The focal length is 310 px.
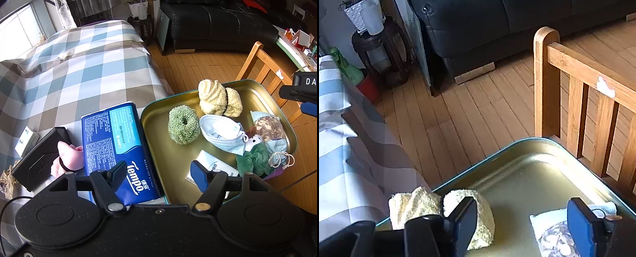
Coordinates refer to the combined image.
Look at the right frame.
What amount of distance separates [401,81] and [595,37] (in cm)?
80.7

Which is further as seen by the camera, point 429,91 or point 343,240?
point 429,91

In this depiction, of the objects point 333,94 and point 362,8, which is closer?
point 333,94

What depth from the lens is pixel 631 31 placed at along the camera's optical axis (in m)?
1.121

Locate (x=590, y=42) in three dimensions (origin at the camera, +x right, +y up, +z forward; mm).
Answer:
(436, 342, 1129)

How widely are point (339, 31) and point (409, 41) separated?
0.298 meters

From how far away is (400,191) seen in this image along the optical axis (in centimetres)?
52.4

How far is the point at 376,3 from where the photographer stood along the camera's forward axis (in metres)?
1.021

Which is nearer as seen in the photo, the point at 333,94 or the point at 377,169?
the point at 377,169

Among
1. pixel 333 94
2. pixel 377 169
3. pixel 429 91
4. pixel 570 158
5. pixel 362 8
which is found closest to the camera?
pixel 570 158

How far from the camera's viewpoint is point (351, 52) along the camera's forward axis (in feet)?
3.901

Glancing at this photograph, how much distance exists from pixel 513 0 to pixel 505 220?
0.811 metres

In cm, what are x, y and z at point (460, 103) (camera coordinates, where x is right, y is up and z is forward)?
(-6.0, 8.5, 106.5)

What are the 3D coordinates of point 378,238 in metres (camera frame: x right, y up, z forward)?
(-0.030, -0.032, 0.085)

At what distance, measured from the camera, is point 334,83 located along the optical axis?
61.5 centimetres

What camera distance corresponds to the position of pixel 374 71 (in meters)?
1.208

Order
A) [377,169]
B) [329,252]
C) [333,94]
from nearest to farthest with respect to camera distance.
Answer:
[329,252], [377,169], [333,94]

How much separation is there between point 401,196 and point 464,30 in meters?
0.776

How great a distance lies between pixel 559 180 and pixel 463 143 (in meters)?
0.636

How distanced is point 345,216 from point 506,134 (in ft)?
2.034

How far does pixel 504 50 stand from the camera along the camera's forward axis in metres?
1.084

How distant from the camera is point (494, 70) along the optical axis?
44.94 inches

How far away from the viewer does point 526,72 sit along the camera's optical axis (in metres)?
1.095
